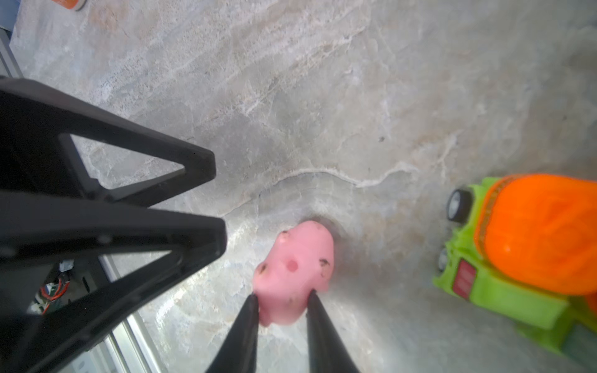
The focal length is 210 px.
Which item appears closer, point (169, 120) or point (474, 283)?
point (474, 283)

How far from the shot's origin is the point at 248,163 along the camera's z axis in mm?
133

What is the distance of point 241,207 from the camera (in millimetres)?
136

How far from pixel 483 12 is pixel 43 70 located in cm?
38.8

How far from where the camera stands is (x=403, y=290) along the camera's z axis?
3.98 inches

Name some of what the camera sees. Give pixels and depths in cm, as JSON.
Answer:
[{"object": "worktop", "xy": [355, 96], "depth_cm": 10.6}, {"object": "pink pig", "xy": [295, 258], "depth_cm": 9.2}]

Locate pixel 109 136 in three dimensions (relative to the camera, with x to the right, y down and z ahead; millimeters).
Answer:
(-72, -19, 87)

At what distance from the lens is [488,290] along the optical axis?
0.066 meters

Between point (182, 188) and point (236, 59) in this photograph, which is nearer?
point (182, 188)

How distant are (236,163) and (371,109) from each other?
3.31 inches

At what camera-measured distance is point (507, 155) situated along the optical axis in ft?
0.277

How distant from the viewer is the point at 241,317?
0.078m

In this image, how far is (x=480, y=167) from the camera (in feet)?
0.288

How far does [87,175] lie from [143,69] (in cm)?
10.7

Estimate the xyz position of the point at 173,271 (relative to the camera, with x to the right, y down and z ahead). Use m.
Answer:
(-0.036, 0.027, 0.069)

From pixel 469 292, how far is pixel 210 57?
0.574 ft

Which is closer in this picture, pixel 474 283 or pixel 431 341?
pixel 474 283

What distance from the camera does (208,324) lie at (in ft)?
0.500
